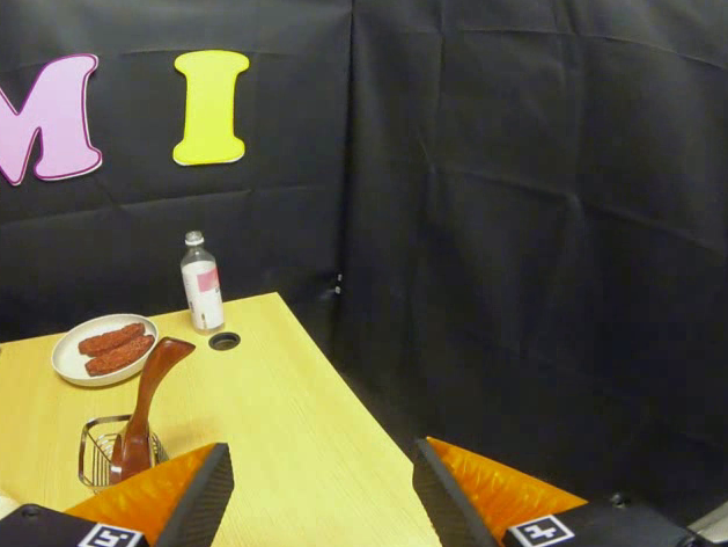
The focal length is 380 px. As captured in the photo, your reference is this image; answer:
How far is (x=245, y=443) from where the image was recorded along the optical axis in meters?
0.381

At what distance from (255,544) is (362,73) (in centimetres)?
108.7

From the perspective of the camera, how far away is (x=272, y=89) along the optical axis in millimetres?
770

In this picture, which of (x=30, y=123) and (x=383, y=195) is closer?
(x=30, y=123)

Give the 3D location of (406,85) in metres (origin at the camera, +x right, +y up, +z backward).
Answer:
(0.117, 0.513, -0.788)

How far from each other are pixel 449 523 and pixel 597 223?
2.121 ft

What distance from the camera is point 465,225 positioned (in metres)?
0.769

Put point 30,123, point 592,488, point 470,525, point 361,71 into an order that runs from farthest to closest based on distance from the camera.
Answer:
point 361,71 → point 592,488 → point 30,123 → point 470,525

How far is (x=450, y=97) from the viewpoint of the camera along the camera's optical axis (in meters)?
0.720

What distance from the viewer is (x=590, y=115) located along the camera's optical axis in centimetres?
52.6

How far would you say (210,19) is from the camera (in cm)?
61.0

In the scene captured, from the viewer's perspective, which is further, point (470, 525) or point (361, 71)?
point (361, 71)

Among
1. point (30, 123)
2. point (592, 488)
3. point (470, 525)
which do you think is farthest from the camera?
point (592, 488)

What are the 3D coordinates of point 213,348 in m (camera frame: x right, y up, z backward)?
(-0.246, -0.140, -0.564)

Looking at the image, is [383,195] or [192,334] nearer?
[192,334]

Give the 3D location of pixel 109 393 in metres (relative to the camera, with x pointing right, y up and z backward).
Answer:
(-0.371, -0.202, -0.427)

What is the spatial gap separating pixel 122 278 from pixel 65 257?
0.480 ft

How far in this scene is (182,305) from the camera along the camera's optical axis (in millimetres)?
798

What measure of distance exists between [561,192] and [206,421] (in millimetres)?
714

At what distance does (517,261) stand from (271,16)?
2.849ft

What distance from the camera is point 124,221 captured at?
0.664 meters

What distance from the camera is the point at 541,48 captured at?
1.794 ft

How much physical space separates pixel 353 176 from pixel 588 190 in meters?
0.603
